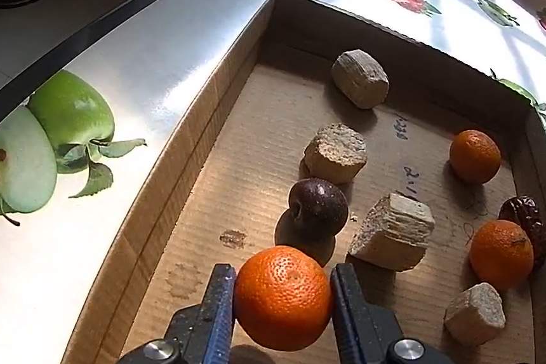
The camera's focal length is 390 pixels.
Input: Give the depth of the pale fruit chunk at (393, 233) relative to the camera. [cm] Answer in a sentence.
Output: The pale fruit chunk at (393, 233) sits 14.8 centimeters from the camera.
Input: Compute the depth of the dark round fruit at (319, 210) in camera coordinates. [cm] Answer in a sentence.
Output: Measured from the camera, the dark round fruit at (319, 210) is 15.8 centimeters away.
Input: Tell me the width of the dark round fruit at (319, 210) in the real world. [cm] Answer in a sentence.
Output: The dark round fruit at (319, 210) has a width of 2.4 centimeters.
